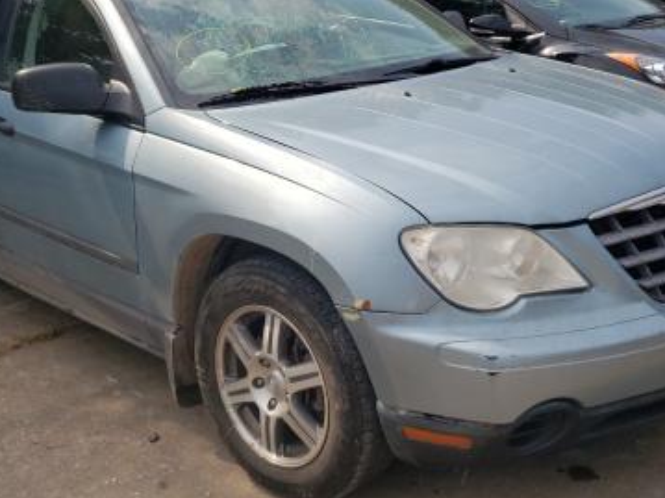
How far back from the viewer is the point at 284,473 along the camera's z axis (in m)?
3.09

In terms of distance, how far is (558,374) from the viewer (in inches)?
101

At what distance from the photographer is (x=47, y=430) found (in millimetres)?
3720

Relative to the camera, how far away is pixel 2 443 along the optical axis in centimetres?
365

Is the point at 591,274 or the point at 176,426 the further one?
the point at 176,426

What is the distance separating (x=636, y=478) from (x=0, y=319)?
9.70 feet

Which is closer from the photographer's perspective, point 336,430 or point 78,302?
point 336,430

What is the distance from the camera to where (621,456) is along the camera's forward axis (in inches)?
130

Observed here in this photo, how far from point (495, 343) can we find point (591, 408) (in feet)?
1.09

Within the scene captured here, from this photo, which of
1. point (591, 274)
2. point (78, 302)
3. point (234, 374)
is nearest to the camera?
point (591, 274)

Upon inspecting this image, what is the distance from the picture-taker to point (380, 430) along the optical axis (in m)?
2.84

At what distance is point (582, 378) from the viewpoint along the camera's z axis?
2.59 metres

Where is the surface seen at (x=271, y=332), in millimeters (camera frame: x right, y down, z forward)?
(-179, 243, 3002)

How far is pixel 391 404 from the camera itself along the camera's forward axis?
8.91 ft

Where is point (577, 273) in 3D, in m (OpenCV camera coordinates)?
(0.64, 0.06, 2.67)

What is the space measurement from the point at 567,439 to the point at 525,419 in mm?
166

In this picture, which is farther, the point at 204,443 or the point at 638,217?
the point at 204,443

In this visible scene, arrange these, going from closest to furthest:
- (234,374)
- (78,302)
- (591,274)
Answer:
(591,274) < (234,374) < (78,302)

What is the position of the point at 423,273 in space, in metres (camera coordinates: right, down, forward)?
(0.24, 0.06, 2.64)

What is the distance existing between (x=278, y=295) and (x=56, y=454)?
3.89 feet

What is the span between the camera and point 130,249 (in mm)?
3397

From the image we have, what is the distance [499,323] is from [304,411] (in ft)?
2.33

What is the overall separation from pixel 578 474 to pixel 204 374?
122 centimetres
